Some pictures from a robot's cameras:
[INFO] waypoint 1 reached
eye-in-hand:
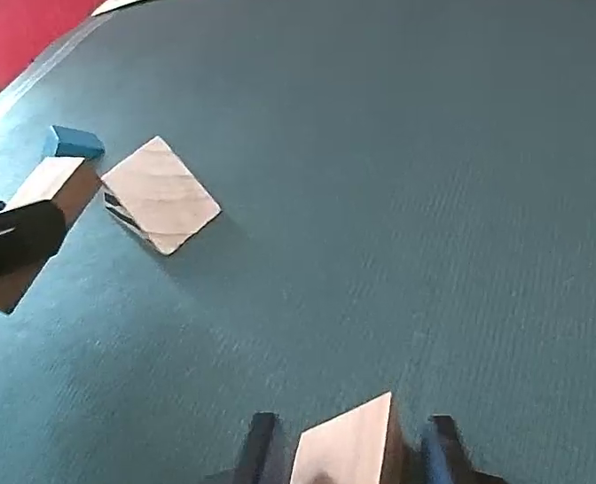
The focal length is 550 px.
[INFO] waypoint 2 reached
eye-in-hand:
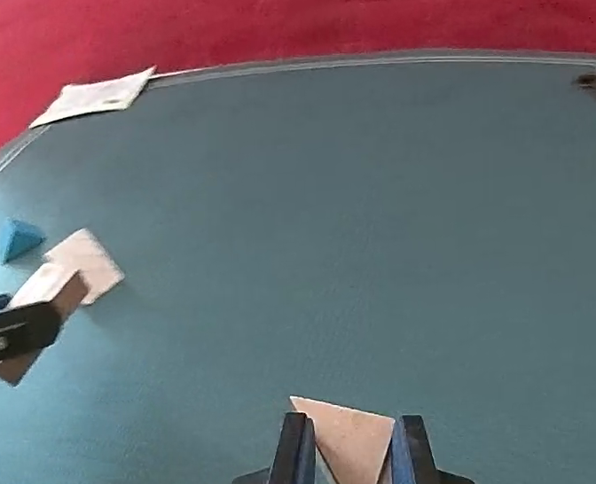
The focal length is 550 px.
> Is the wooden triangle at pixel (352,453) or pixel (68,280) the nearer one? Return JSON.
{"result": "wooden triangle at pixel (352,453)"}
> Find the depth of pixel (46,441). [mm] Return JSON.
{"result_mm": 226}
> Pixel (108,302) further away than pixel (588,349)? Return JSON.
{"result": true}
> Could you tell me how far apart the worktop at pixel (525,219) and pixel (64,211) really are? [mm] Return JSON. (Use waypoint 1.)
{"result_mm": 156}
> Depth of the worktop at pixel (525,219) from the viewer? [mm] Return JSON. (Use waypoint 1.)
{"result_mm": 173}
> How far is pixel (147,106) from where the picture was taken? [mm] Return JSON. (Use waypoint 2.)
{"result_mm": 576}
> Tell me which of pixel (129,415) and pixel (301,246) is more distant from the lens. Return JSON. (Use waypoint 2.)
{"result": "pixel (301,246)"}
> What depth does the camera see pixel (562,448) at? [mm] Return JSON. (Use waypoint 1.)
{"result_mm": 116}
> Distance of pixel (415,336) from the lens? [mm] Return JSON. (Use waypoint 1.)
{"result_mm": 152}
